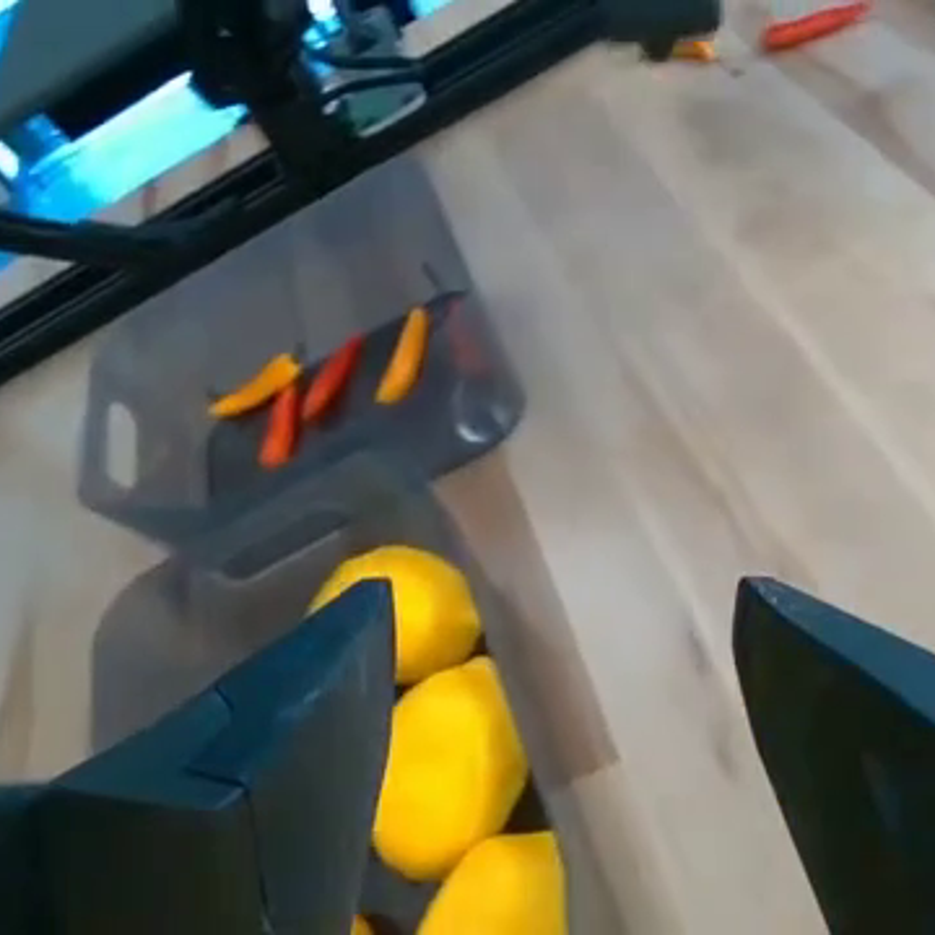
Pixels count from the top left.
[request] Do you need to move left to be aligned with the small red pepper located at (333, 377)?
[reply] Yes.
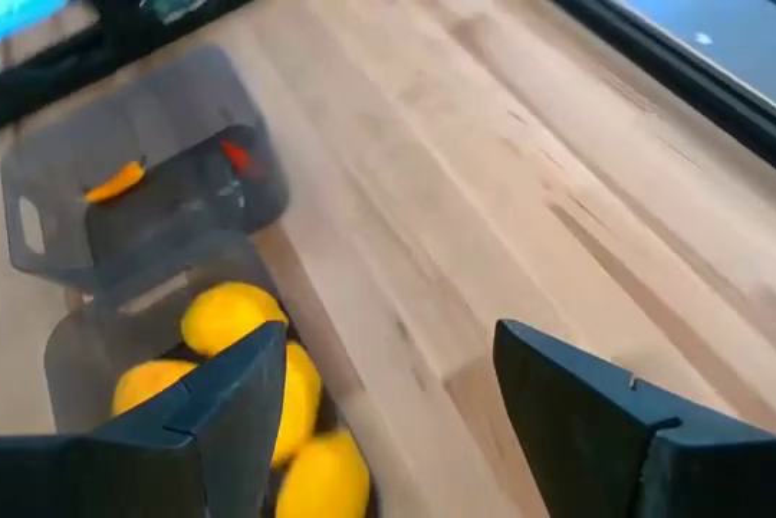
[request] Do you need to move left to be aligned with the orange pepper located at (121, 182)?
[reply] Yes.
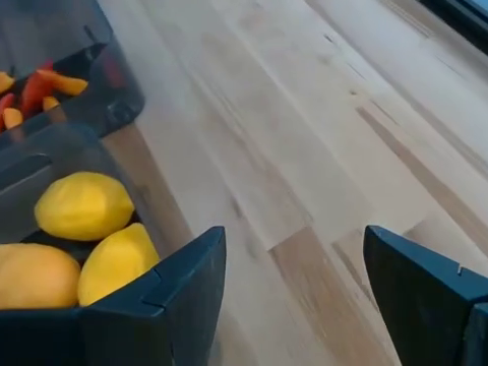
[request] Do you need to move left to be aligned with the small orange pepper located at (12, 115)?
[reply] Yes.
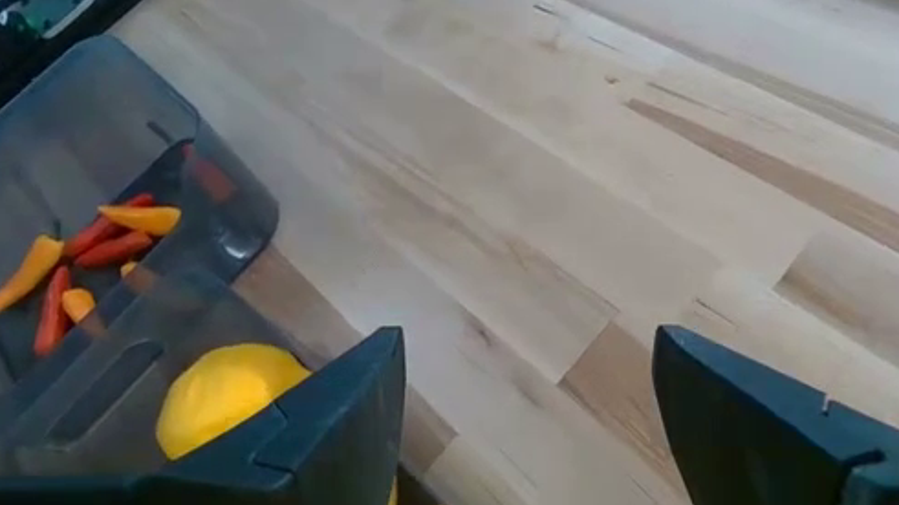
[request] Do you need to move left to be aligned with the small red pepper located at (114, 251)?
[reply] Yes.
